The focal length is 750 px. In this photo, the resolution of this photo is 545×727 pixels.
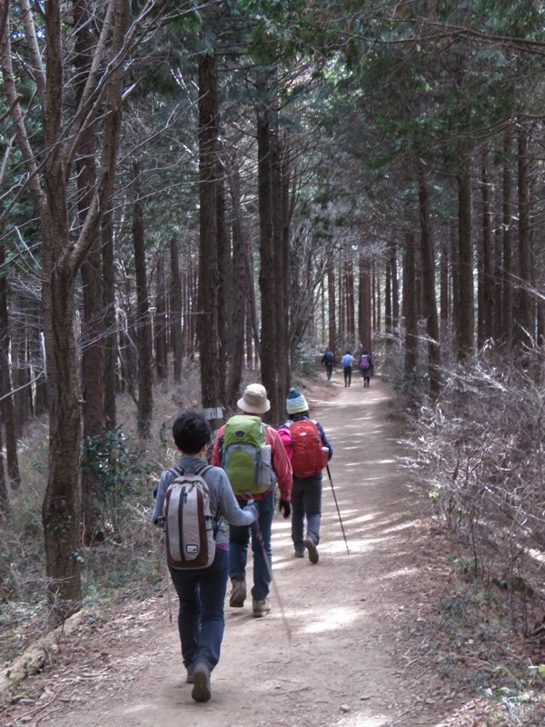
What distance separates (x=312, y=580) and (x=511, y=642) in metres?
2.90

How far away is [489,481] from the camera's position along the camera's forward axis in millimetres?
7531

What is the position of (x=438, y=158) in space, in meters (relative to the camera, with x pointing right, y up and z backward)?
(2.75, 3.40, -12.54)

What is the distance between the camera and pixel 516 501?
6.63m

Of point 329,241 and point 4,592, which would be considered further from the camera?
point 329,241

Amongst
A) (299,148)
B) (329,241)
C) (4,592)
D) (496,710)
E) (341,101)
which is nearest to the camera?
(496,710)

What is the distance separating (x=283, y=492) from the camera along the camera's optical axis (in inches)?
279

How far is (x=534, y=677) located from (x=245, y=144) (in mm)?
21625

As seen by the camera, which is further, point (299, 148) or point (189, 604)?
point (299, 148)

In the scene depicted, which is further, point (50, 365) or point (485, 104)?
point (485, 104)

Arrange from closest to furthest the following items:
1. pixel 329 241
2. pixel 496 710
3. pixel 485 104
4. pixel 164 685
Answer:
pixel 496 710
pixel 164 685
pixel 485 104
pixel 329 241

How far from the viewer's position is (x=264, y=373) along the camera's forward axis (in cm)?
1727

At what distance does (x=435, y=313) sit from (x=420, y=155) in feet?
31.4

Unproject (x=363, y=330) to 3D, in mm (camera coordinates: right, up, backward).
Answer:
(5748, 2088, -47531)

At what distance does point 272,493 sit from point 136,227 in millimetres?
13441

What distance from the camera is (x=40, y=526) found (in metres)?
13.7

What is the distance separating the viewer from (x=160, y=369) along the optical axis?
35.8 metres

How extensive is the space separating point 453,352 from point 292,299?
13308 millimetres

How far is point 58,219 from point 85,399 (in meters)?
6.17

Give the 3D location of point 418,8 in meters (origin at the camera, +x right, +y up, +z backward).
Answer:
(2.02, 4.91, -10.45)

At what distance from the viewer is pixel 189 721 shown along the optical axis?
183 inches

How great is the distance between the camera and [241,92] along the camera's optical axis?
15281mm

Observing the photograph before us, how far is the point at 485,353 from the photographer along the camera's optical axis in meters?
15.2
